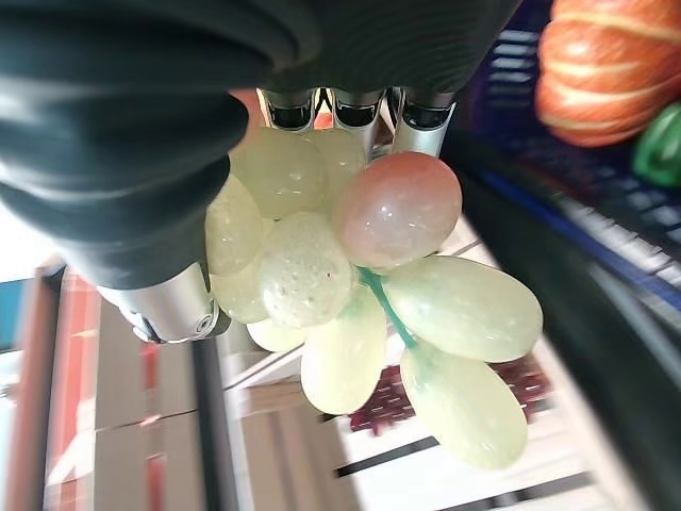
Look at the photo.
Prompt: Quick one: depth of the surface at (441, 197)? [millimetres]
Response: 89 millimetres

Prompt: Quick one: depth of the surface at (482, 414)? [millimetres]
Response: 109 millimetres

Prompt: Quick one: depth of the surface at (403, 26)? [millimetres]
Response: 65 millimetres

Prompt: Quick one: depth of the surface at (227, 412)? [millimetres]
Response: 480 millimetres

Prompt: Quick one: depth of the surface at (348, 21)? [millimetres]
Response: 61 millimetres

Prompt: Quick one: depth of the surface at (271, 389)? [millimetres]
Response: 490 millimetres

